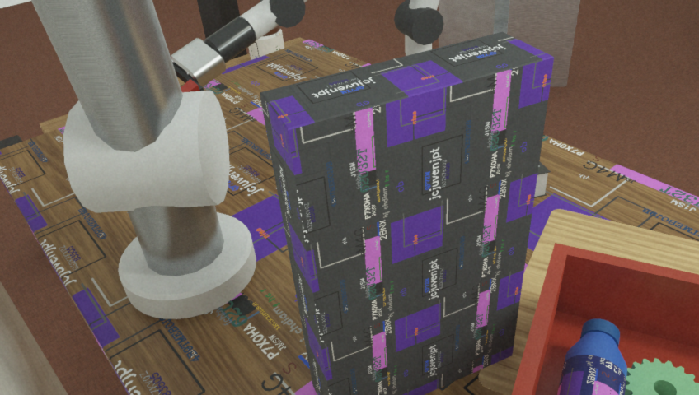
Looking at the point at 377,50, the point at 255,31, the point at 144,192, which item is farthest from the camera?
the point at 377,50

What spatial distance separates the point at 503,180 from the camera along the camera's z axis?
1.287 ft

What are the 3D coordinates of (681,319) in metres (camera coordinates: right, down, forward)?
(0.287, 0.106, 0.499)

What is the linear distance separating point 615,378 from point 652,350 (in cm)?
9.7

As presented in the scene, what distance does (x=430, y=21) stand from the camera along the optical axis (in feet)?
2.75

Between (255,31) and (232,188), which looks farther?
(255,31)

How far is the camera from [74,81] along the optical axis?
45.7 centimetres

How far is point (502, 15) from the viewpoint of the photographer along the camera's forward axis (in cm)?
239.5

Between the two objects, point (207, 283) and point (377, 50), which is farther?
point (377, 50)

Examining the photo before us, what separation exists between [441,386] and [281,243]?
260 millimetres

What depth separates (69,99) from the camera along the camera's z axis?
2.62 m

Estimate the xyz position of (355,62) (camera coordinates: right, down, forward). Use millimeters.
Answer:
(12, -255, 1086)

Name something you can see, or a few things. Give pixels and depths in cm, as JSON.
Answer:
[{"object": "bottle", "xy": [594, 362], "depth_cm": 44.5}, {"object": "box", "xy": [410, 211], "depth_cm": 37.2}]

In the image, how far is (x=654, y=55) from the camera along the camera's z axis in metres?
2.53

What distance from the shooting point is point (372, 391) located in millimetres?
459

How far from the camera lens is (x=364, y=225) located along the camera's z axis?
36.2cm

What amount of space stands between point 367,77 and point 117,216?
0.51 meters

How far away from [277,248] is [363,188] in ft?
1.11
